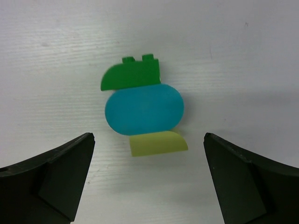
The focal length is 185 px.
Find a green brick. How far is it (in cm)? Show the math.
Location: (132, 74)
Edges: (103, 76), (159, 68)
Span in the image = √((159 − 103)² + (76 − 68)²) = 57 px
True span ≈ 4.3 cm
Depth = focal length × true span / span in the image = 185 × 4.3 / 57 = 14.0 cm
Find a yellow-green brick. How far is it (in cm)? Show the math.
Location: (158, 143)
Edges: (130, 146), (184, 140)
Span in the image = √((184 − 130)² + (146 − 140)²) = 54 px
True span ≈ 4.5 cm
Depth = focal length × true span / span in the image = 185 × 4.5 / 54 = 15.4 cm
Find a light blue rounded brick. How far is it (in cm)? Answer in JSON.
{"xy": [144, 109], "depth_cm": 14.4}
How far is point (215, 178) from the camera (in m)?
0.12
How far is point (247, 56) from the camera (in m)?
0.17
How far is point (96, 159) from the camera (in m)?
0.19
